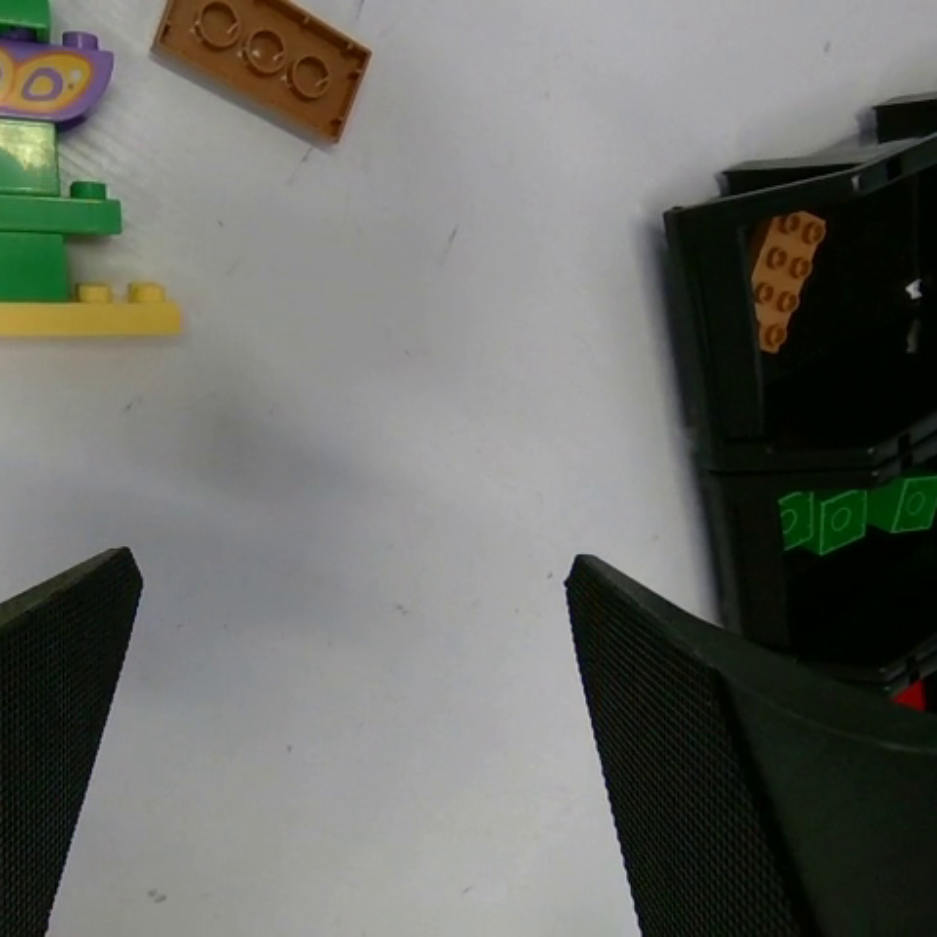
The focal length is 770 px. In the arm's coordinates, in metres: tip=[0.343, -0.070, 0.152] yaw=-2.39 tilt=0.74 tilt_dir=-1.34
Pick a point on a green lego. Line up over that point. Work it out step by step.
Green lego: pixel (904, 506)
Where the gripper would land: (203, 429)
Error right in the image ~ 0.370 m
Error up in the image ~ -0.064 m
Image right, in the arm's axes = (cos(yaw), sin(yaw)) = (cos(-2.39), sin(-2.39)) = (-0.731, -0.683)
Image up, in the arm's axes = (-sin(yaw), cos(yaw)) = (0.683, -0.731)
Move = error right * image right + error up * image up = 0.370 * (-0.731, -0.683) + (-0.064) * (0.683, -0.731) = (-0.314, -0.206) m
Goal = tip + move = (0.343, -0.070) + (-0.314, -0.206) = (0.029, -0.276) m
Distance to move = sqrt((-0.314)**2 + (-0.206)**2) = 0.376 m
Lined up already (within 0.02 m)? 0.376 >= 0.02, so no
